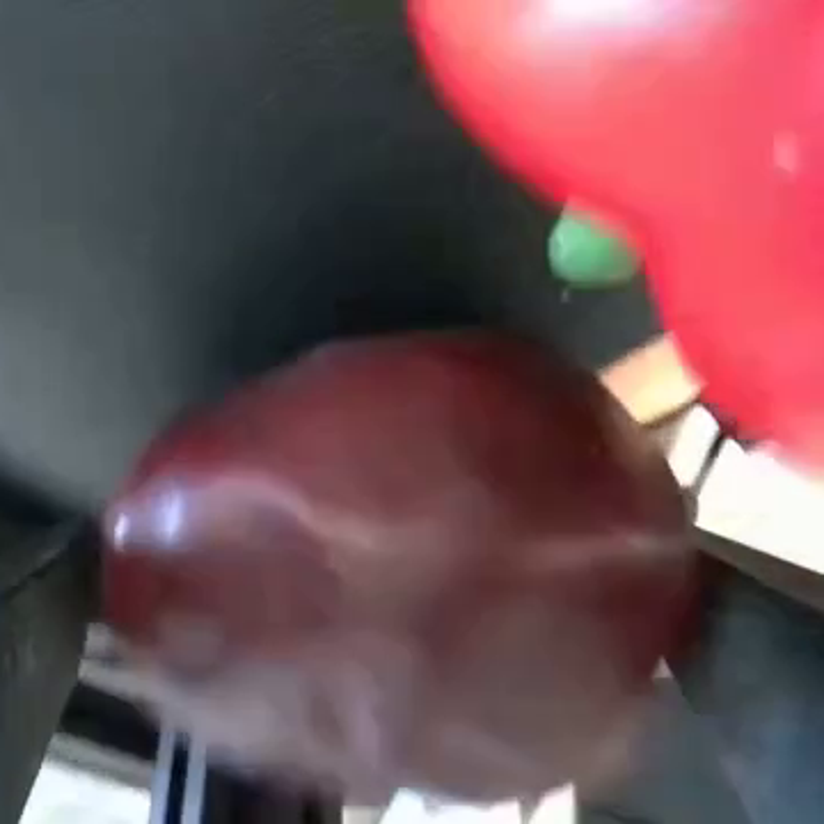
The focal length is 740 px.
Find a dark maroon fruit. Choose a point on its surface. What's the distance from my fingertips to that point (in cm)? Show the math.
Where the fingertips would meet: pixel (372, 548), depth ~ 11.0 cm
Dark maroon fruit: pixel (401, 561), depth ~ 8.0 cm
Forward = object depth - fingertip depth = 8.0 - 11.0 = -3.0 cm
Right of the fingertips ~ 0.0 cm
Down from the fingertips ~ -0.4 cm
Distance = sqrt(forward**2 + right**2 + down**2) = sqrt((-3.0)**2 + 0.0**2 + (-0.4)**2) = 3.0 cm
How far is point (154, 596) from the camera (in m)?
0.088
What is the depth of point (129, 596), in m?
0.090
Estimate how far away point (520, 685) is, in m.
0.084
